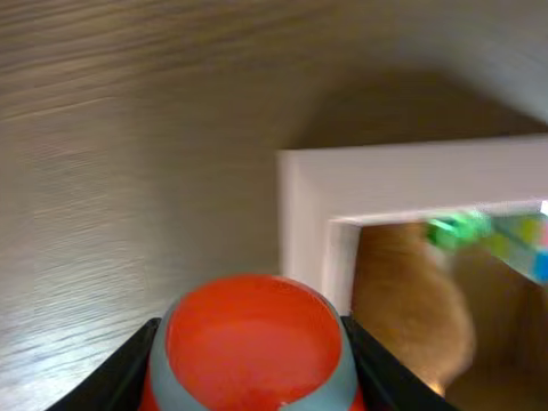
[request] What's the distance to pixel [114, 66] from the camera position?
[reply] ~7.6 inches
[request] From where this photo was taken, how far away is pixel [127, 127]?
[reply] ~8.0 inches
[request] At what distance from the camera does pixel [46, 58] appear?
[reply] ~7.3 inches
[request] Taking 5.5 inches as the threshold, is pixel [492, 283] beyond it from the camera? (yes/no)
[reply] Yes
